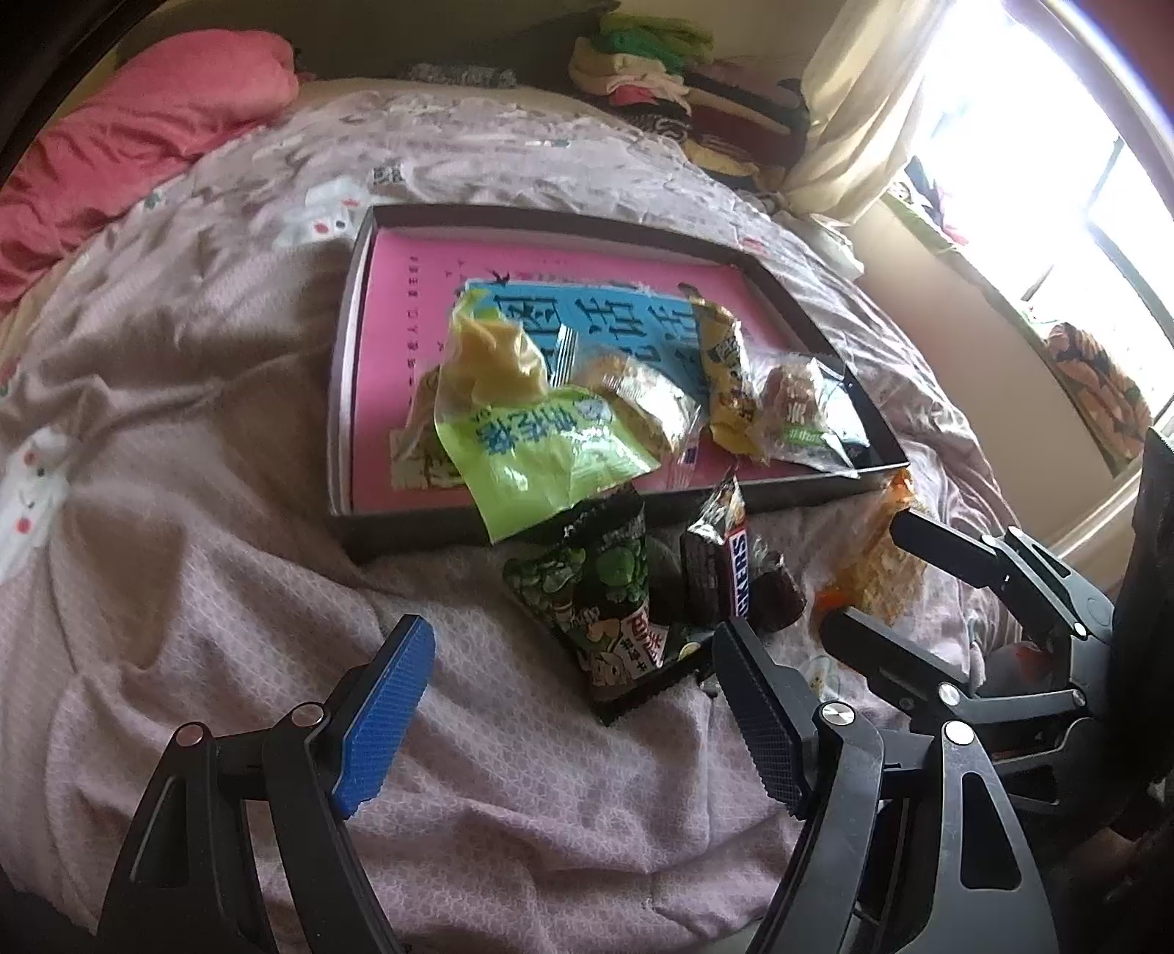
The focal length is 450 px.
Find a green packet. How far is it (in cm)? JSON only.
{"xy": [527, 461], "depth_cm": 13.2}
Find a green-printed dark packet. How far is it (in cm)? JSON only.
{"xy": [585, 588], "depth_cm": 13.7}
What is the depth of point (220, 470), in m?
0.14
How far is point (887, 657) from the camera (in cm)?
10.6
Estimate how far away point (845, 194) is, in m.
1.17
